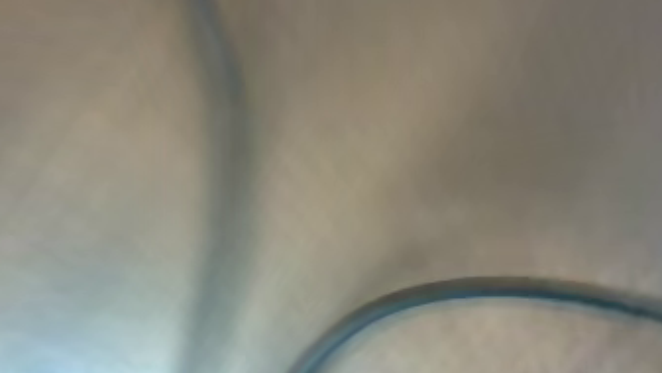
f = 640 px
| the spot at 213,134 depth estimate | 16.2 cm. |
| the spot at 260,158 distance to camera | 16.0 cm. |
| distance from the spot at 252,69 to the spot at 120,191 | 4.8 cm. |
